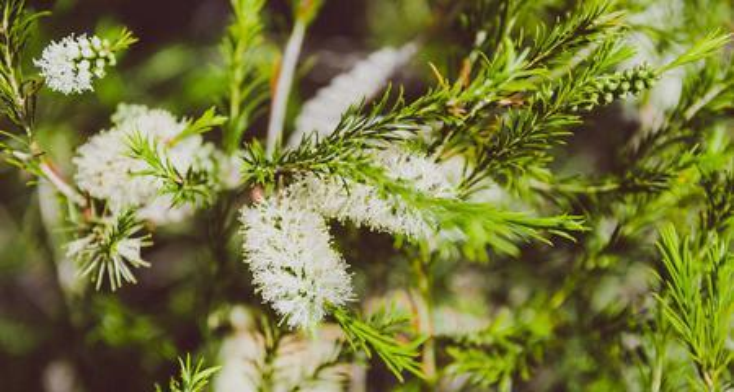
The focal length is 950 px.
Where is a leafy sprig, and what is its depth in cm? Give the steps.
Position in the image: (379, 342)
Endpoints: (331, 311), (421, 373)
Size in the image = sqrt((421 - 331)^2 + (373 - 311)^2) = 109 px
Actual size: about 2.8 cm
Distance from the camera = focal length * actual size / size in the image = 950 * 2.8 / 109 = 24.4 cm
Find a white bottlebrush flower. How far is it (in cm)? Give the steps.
Position in the image: (375, 200)
Endpoints: (292, 193), (454, 191)
Size in the image = sqrt((454 - 292)^2 + (193 - 191)^2) = 162 px
Actual size: about 4.4 cm
Distance from the camera = focal length * actual size / size in the image = 950 * 4.4 / 162 = 25.8 cm
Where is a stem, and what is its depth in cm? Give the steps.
Position in the image: (284, 85)
Endpoints: (268, 154), (300, 18)
Size in the image = sqrt((300 - 268)^2 + (154 - 18)^2) = 140 px
Actual size: about 4.8 cm
Distance from the camera = focal length * actual size / size in the image = 950 * 4.8 / 140 = 32.6 cm
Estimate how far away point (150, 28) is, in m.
0.37
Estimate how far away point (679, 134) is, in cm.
29.9
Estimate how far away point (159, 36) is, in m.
0.37
